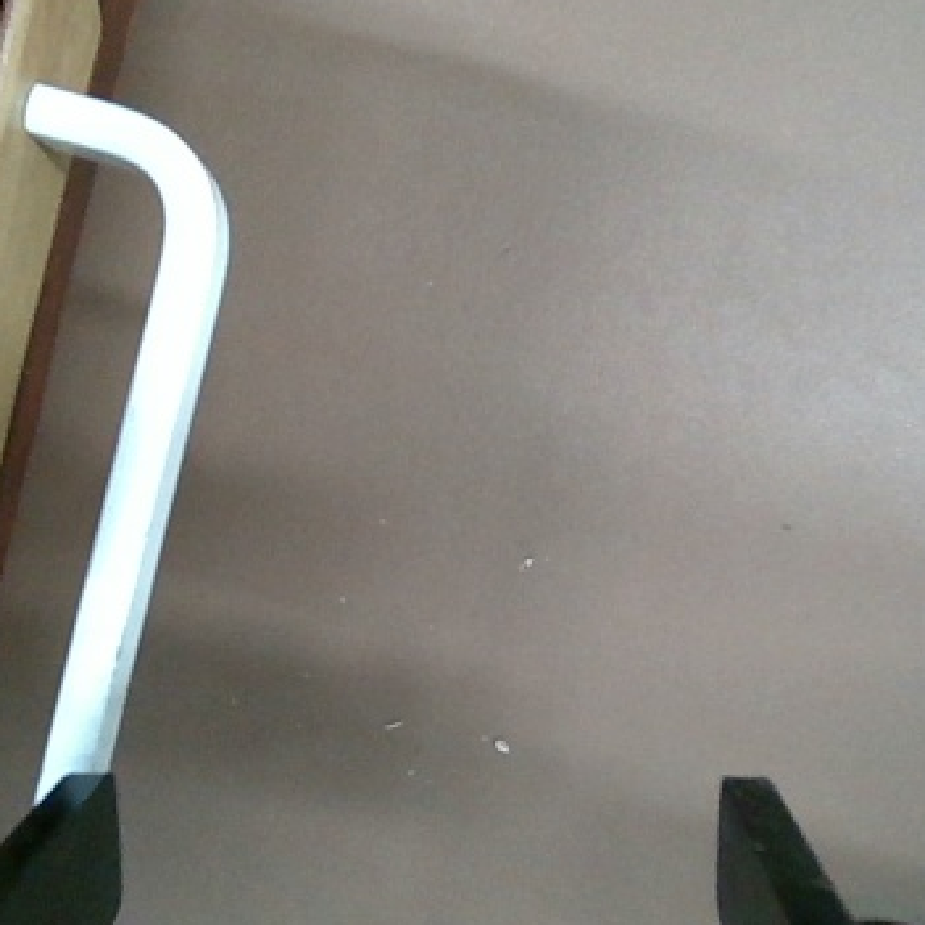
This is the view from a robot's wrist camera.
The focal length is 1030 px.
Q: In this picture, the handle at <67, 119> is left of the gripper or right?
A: left
